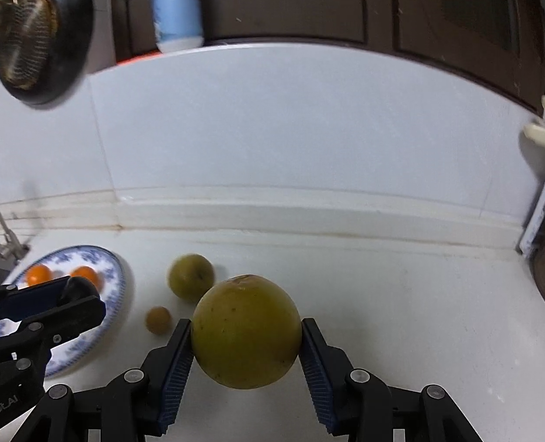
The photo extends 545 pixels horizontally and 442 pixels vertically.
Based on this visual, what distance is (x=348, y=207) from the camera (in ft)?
1.146

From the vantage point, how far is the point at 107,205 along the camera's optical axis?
36.5cm

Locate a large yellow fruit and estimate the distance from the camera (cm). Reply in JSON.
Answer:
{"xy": [246, 331], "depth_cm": 8.9}

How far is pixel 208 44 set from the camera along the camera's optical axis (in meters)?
0.296

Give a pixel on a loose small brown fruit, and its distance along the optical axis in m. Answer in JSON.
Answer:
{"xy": [158, 320], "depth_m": 0.219}

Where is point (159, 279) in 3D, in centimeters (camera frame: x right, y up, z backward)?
(-13.3, -6.7, -29.4)

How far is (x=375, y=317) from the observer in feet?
0.830

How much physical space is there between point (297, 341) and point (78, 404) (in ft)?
0.274

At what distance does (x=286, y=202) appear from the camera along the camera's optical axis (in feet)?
1.158

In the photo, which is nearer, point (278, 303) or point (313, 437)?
point (278, 303)

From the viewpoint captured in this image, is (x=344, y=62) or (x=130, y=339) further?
(x=344, y=62)

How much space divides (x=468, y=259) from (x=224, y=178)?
15.08 inches

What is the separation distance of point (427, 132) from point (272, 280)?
0.273 m

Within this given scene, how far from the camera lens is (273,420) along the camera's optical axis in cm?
16.5

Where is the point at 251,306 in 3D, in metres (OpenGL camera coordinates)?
(-0.007, -0.031, -0.093)

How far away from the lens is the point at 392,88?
271mm

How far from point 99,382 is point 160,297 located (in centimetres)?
11.8

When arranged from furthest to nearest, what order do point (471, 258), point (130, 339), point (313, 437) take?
point (471, 258) → point (130, 339) → point (313, 437)

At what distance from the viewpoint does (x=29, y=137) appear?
0.305m
